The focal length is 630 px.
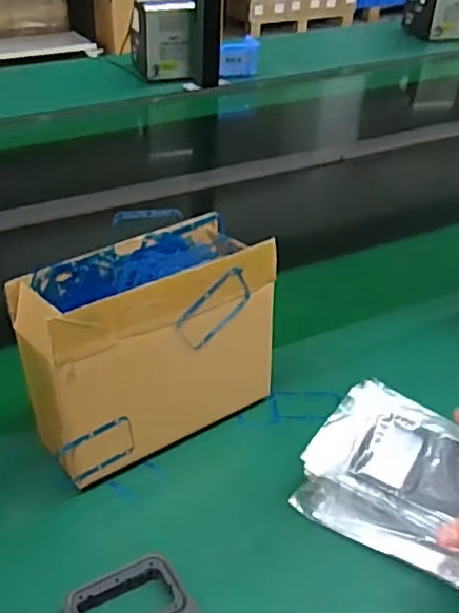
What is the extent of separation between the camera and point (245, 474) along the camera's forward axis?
0.476 metres

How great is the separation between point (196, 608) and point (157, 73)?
126.5 centimetres

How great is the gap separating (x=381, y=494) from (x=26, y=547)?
24.9cm

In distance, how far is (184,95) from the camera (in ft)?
4.624

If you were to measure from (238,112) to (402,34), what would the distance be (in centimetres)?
73.3

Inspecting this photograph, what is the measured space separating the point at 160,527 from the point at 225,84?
3.793 feet

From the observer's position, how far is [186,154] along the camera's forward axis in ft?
4.875

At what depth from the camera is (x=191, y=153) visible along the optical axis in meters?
1.484

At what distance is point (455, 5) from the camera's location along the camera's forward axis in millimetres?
1759

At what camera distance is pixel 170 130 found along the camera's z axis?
1461 mm

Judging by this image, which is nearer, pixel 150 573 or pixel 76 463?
pixel 150 573

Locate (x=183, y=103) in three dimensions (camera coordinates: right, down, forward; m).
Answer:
(-0.107, -0.436, 1.423)

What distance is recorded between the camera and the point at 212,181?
115.4cm

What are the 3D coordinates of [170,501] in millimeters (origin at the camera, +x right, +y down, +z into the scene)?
(-45, 146, 453)

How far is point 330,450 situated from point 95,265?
0.726ft

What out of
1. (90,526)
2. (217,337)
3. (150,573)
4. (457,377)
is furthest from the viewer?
(457,377)

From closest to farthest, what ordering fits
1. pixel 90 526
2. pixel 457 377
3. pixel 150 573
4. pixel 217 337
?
pixel 150 573
pixel 90 526
pixel 217 337
pixel 457 377

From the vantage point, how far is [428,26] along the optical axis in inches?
70.55

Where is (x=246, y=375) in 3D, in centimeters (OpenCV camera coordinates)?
(1.3, 5.9, 52.4)

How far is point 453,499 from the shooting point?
0.426m

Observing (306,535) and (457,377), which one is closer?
(306,535)

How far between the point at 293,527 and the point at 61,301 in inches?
9.30

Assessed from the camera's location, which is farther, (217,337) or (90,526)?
(217,337)
